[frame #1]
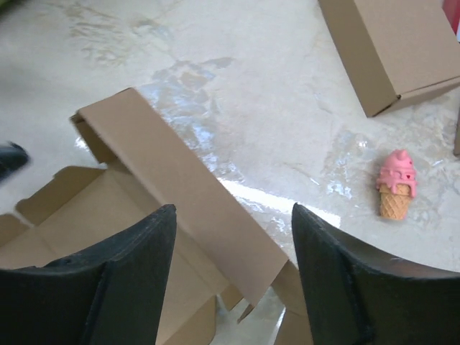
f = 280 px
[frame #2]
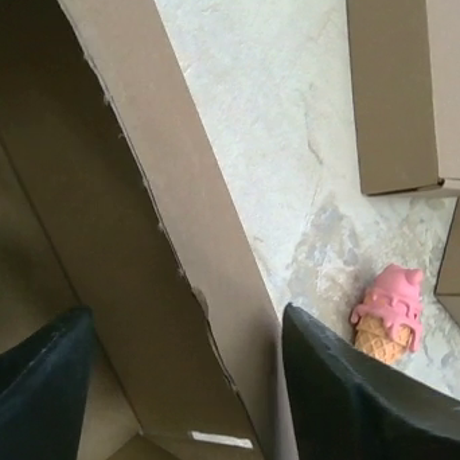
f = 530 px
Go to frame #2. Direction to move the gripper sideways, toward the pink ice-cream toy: right.
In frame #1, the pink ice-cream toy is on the right.
